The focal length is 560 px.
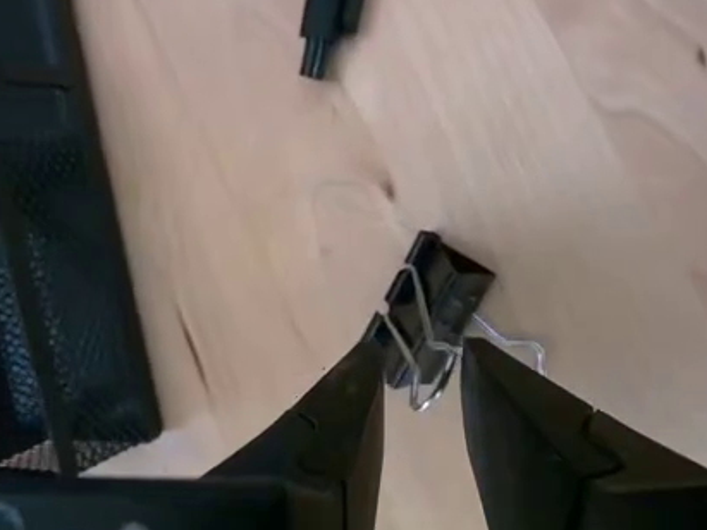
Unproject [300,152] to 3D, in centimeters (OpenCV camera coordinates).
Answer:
(-1.4, -3.0, 15.0)

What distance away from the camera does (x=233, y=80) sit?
158 mm

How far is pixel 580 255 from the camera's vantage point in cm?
11.9

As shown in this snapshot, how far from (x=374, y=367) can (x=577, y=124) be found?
68mm

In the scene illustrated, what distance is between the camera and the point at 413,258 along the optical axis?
0.133 m

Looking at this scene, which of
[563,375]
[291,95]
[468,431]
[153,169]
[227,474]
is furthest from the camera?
[153,169]

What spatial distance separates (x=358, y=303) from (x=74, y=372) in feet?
0.359

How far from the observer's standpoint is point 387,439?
0.484ft

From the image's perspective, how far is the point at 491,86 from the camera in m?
0.124

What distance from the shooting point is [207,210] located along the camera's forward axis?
0.169 m

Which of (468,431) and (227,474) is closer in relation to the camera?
(227,474)

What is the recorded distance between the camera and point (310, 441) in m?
0.066

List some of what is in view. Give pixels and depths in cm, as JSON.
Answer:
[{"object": "small black binder clip", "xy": [436, 301], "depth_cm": 12.8}]

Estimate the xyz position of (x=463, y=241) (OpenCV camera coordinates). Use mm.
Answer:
(26, -5, 131)

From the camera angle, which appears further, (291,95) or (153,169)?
(153,169)

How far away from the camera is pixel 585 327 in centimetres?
12.0

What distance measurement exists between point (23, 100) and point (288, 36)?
111 mm

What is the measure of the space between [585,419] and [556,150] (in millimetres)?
67
